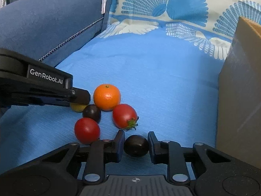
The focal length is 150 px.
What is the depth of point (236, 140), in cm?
12.3
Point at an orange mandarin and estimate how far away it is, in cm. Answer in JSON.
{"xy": [107, 97], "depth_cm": 19.3}
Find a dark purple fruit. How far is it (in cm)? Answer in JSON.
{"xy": [136, 146], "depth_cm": 12.7}
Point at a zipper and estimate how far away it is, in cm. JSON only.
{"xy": [71, 40], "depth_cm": 32.0}
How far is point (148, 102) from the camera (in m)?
0.22
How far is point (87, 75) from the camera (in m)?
0.26
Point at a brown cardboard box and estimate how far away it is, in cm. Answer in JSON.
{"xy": [258, 105], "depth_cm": 10.1}
